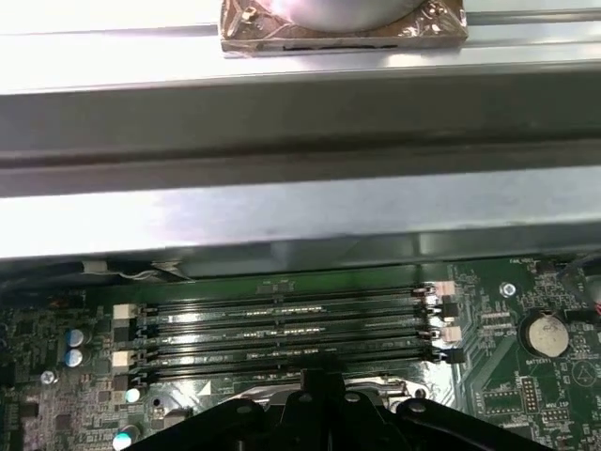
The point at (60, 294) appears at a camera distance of 17.7 centimeters.
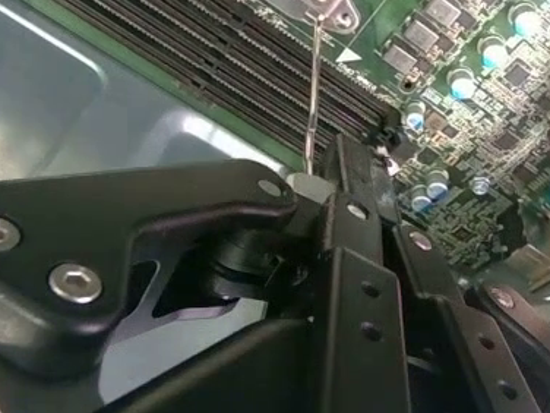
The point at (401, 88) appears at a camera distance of 20.6 centimeters.
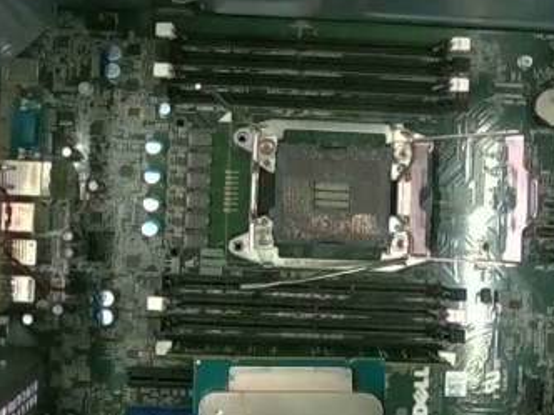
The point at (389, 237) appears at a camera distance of 34.1 centimeters.
